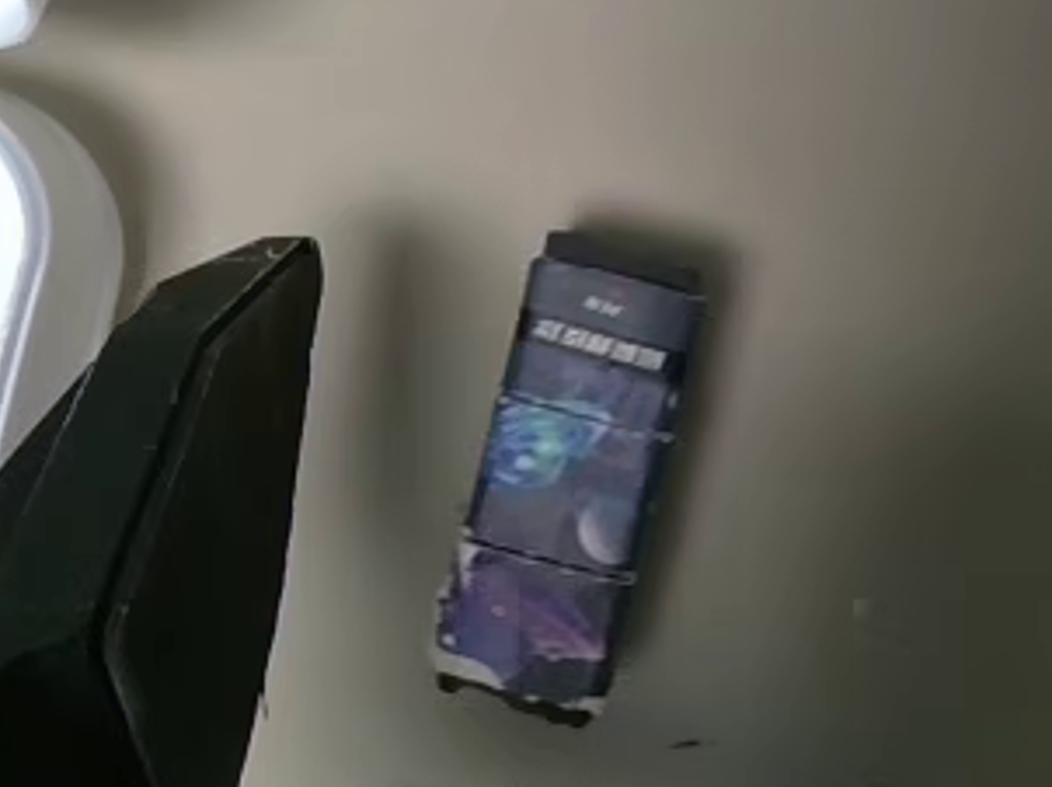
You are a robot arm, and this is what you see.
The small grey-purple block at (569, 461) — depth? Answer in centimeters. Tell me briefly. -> In this image, the depth of the small grey-purple block at (569, 461) is roughly 12.2 centimeters.
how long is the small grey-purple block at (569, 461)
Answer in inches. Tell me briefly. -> The object referred to as the small grey-purple block at (569, 461) is roughly 1.6 inches long.
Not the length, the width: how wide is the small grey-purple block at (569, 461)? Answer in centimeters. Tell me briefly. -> The estimated width of the small grey-purple block at (569, 461) is 1.6 centimeters.
